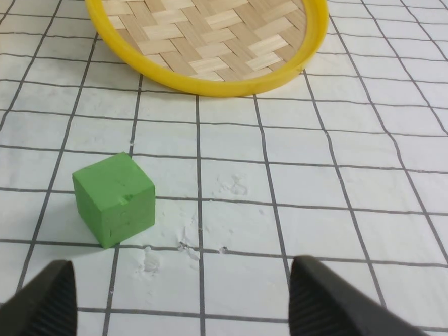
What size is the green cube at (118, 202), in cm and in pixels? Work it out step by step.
True span ≈ 4.8 cm
Edge pixels: (97, 162), (135, 234)
Span in the image = √((135 − 97)² + (234 − 162)²) = 81 px
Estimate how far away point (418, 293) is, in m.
0.248
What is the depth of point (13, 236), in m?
0.266
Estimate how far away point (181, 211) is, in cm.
28.3
